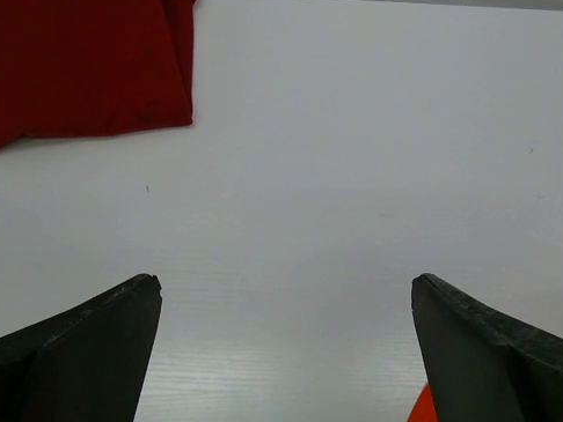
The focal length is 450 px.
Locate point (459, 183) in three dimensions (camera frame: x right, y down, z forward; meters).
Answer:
(0.164, -0.026, 0.412)

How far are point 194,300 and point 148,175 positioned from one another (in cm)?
12.3

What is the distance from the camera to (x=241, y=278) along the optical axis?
1.215 feet

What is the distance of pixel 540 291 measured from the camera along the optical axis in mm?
369

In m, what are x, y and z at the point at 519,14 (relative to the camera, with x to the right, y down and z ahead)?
(0.268, -0.221, 0.503)

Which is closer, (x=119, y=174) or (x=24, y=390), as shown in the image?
(x=24, y=390)

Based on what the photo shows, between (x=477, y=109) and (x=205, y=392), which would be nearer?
(x=205, y=392)

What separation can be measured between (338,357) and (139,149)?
253 millimetres

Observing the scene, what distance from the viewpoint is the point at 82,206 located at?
1.295ft

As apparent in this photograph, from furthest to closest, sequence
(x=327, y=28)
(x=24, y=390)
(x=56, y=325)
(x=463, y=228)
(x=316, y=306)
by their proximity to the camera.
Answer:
(x=327, y=28) → (x=463, y=228) → (x=316, y=306) → (x=56, y=325) → (x=24, y=390)

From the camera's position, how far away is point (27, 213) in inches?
15.40

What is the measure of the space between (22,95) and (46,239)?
133 millimetres

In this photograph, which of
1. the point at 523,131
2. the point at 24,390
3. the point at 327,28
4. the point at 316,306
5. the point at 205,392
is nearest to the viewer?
the point at 24,390

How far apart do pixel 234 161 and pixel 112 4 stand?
0.618 feet

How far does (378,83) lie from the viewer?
458mm

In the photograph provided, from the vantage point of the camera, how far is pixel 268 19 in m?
0.490

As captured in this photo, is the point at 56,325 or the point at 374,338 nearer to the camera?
the point at 56,325

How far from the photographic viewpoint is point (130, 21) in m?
0.434

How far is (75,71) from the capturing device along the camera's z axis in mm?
419

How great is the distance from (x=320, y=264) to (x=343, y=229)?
38mm

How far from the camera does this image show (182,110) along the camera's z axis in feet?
1.381

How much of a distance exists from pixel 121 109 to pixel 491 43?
0.387 metres

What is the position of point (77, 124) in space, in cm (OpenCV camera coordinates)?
(-17.9, -7.6, 41.0)
